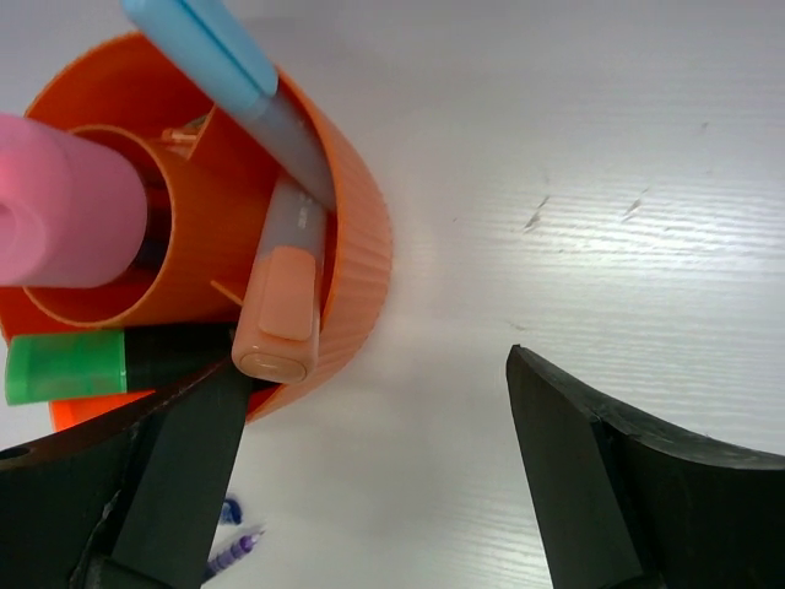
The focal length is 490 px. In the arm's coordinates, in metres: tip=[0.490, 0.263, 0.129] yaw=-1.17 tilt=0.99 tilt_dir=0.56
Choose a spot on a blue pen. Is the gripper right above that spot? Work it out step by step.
Blue pen: pixel (198, 33)
Spot straight below the gripper: (430, 353)
Gap right in the image: about -0.034 m
Gap up in the image: about 0.085 m
Image right, in the arm's axes = (cos(yaw), sin(yaw)) = (cos(-1.17), sin(-1.17)) = (0.390, -0.921)
Image up, in the arm's axes = (-sin(yaw), cos(yaw)) = (0.921, 0.390)
Move = gap right * image right + gap up * image up = -0.034 * (0.390, -0.921) + 0.085 * (0.921, 0.390) = (0.065, 0.064) m
Goal = tip + move = (0.490, 0.263) + (0.065, 0.064) = (0.555, 0.327) m
Length of the move = sqrt(0.065^2 + 0.064^2) = 0.091 m
Lined up (within 0.02 m)? 0.091 >= 0.02, so no
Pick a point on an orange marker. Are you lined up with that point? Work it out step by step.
Orange marker: pixel (276, 340)
Spot straight below the gripper: (430, 353)
Gap right in the image: about -0.019 m
Gap up in the image: about 0.006 m
Image right, in the arm's axes = (cos(yaw), sin(yaw)) = (cos(-1.17), sin(-1.17)) = (0.390, -0.921)
Image up, in the arm's axes = (-sin(yaw), cos(yaw)) = (0.921, 0.390)
Move = gap right * image right + gap up * image up = -0.019 * (0.390, -0.921) + 0.006 * (0.921, 0.390) = (-0.002, 0.020) m
Goal = tip + move = (0.490, 0.263) + (-0.002, 0.020) = (0.488, 0.283) m
Length of the move = sqrt((-0.002)^2 + 0.020^2) = 0.02010 m
Lined up (within 0.02 m)? 0.02010 >= 0.02, so no
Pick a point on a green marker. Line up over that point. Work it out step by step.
Green marker: pixel (55, 367)
Spot straight below the gripper: (430, 353)
Gap right in the image: about -0.097 m
Gap up in the image: about -0.001 m
Image right, in the arm's axes = (cos(yaw), sin(yaw)) = (cos(-1.17), sin(-1.17)) = (0.390, -0.921)
Image up, in the arm's axes = (-sin(yaw), cos(yaw)) = (0.921, 0.390)
Move = gap right * image right + gap up * image up = -0.097 * (0.390, -0.921) + (-0.001) * (0.921, 0.390) = (-0.039, 0.089) m
Goal = tip + move = (0.490, 0.263) + (-0.039, 0.089) = (0.451, 0.352) m
Length of the move = sqrt((-0.039)^2 + 0.089^2) = 0.097 m
Lined up already (within 0.02 m)? 0.097 >= 0.02, so no
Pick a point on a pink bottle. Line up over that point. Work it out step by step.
Pink bottle: pixel (71, 195)
Spot straight below the gripper: (430, 353)
Gap right in the image: about -0.063 m
Gap up in the image: about 0.043 m
Image right, in the arm's axes = (cos(yaw), sin(yaw)) = (cos(-1.17), sin(-1.17)) = (0.390, -0.921)
Image up, in the arm's axes = (-sin(yaw), cos(yaw)) = (0.921, 0.390)
Move = gap right * image right + gap up * image up = -0.063 * (0.390, -0.921) + 0.043 * (0.921, 0.390) = (0.015, 0.075) m
Goal = tip + move = (0.490, 0.263) + (0.015, 0.075) = (0.505, 0.338) m
Length of the move = sqrt(0.015^2 + 0.075^2) = 0.076 m
Lined up already (within 0.02 m)? 0.076 >= 0.02, so no
